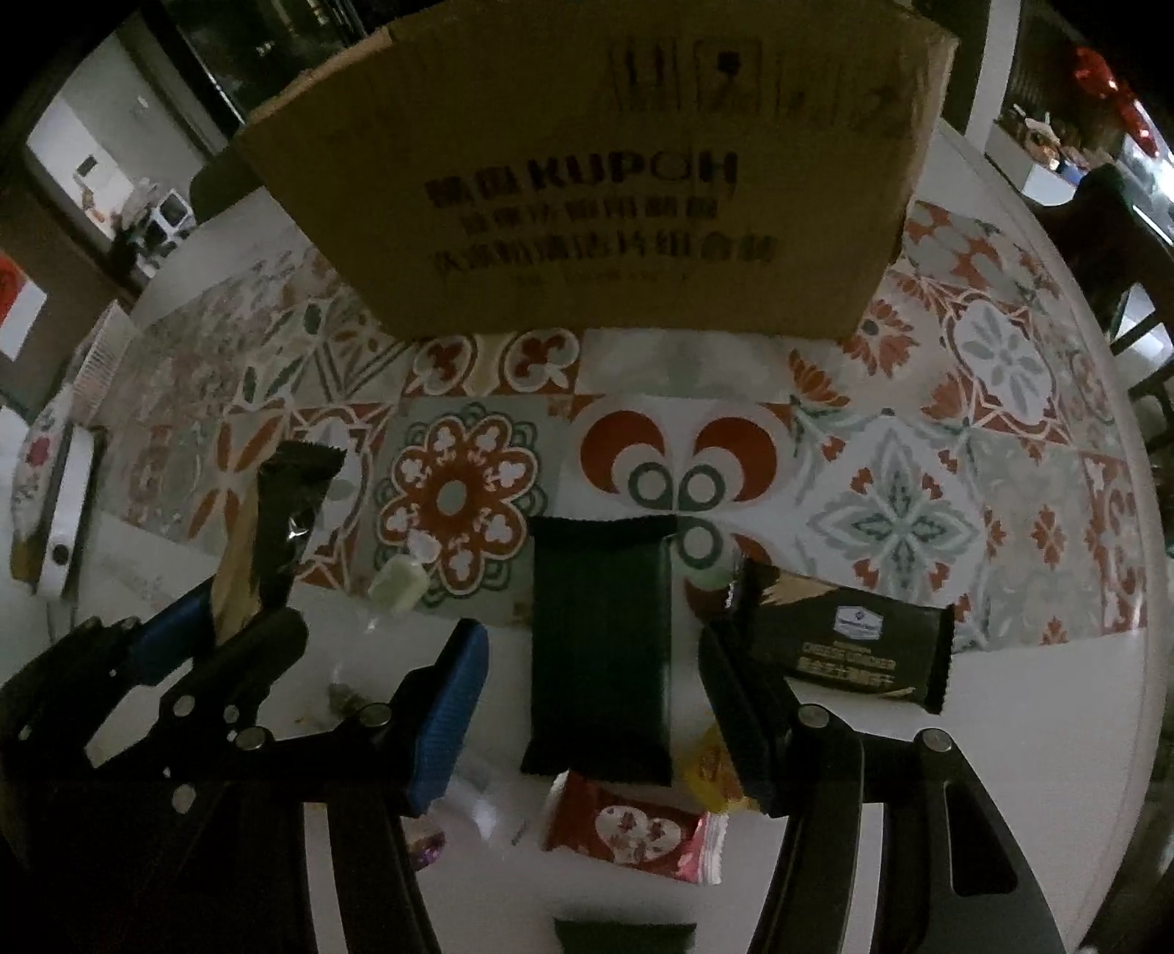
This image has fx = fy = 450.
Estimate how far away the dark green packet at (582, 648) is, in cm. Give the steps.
True size ≈ 4.6 cm
Endpoints: (533, 647), (670, 650)
Size in pixels = sqrt((670 - 533)^2 + (650 - 647)^2) = 137 px
Distance = focal length * true size / size in pixels = 450 * 4.6 / 137 = 15.1 cm
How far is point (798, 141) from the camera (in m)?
0.085
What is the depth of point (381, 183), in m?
0.113
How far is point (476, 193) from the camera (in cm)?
12.1
